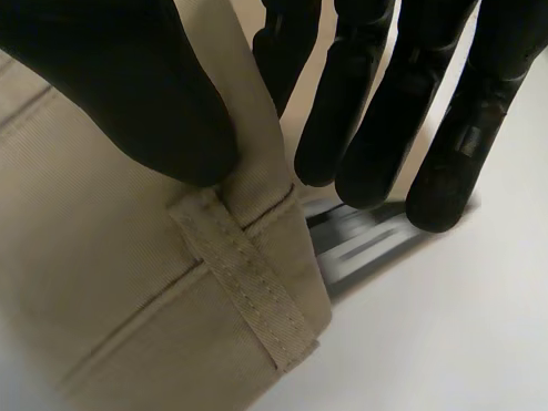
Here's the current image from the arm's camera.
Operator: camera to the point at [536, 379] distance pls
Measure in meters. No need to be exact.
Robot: ~0.31 meters
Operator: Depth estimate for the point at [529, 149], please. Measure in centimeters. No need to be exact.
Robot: ~42 centimeters
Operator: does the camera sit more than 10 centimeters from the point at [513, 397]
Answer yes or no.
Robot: Yes
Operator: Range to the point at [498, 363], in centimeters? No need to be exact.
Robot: ~30 centimeters
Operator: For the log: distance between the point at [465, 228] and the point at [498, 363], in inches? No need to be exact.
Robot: ~4 inches
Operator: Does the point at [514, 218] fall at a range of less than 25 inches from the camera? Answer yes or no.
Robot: Yes
